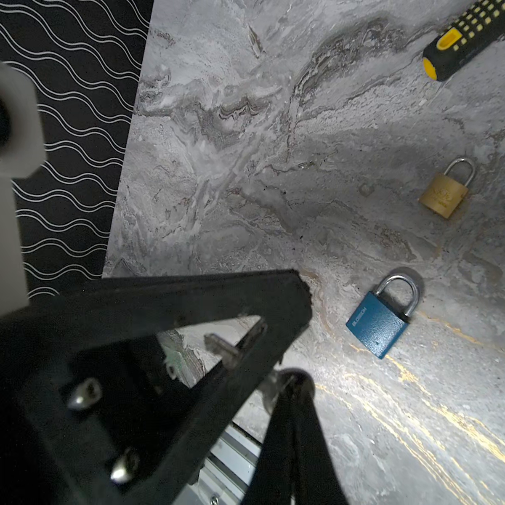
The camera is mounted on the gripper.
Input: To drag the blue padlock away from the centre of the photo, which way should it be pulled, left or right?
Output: Right.
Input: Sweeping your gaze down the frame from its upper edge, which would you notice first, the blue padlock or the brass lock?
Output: The brass lock.
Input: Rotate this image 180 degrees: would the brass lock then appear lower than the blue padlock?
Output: Yes.
